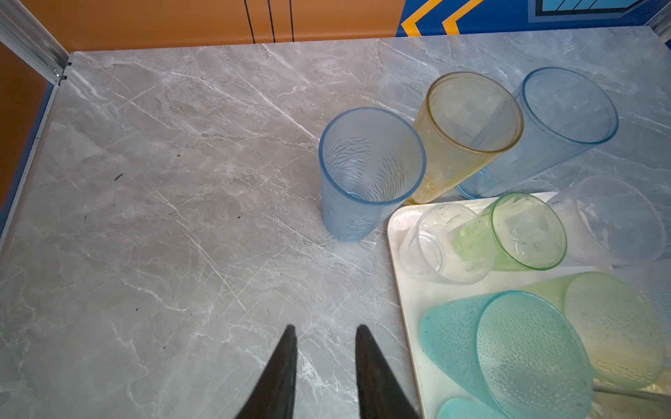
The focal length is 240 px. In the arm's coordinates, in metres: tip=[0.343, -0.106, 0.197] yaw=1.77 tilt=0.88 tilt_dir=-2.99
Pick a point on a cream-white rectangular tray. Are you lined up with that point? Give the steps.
Cream-white rectangular tray: pixel (420, 294)
Going straight down, the gripper lands at: (315, 325)
Gap right in the picture ≈ 0.123 m
Gap up in the picture ≈ 0.029 m
Picture right, in the arm's axes = (cos(yaw), sin(yaw)) = (cos(1.77), sin(1.77)) = (-0.198, 0.980)
Picture up, in the arm's axes = (-sin(yaw), cos(yaw)) = (-0.980, -0.198)
Move = gap right × picture right + gap up × picture up = 0.123 × (-0.198, 0.980) + 0.029 × (-0.980, -0.198) = (-0.053, 0.115) m
Target = tip + move = (0.343, -0.106) + (-0.053, 0.115) = (0.290, 0.009) m
Length of the move = √((-0.053)² + 0.115²) = 0.127 m
Lined up (within 0.02 m)? 0.127 ≥ 0.02, so no
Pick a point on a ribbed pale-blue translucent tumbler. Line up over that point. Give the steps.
Ribbed pale-blue translucent tumbler: pixel (371, 149)
Going straight down, the gripper lands at: (315, 325)
Gap right in the picture ≈ 0.053 m
Gap up in the picture ≈ 0.151 m
Picture right, in the arm's axes = (cos(yaw), sin(yaw)) = (cos(1.77), sin(1.77)) = (-0.198, 0.980)
Picture up, in the arm's axes = (-sin(yaw), cos(yaw)) = (-0.980, -0.198)
Move = gap right × picture right + gap up × picture up = 0.053 × (-0.198, 0.980) + 0.151 × (-0.980, -0.198) = (-0.158, 0.022) m
Target = tip + move = (0.343, -0.106) + (-0.158, 0.022) = (0.185, -0.084) m
Length of the move = √((-0.158)² + 0.022²) = 0.160 m
Lined up to begin with (within 0.02 m)? 0.160 ≥ 0.02, so no
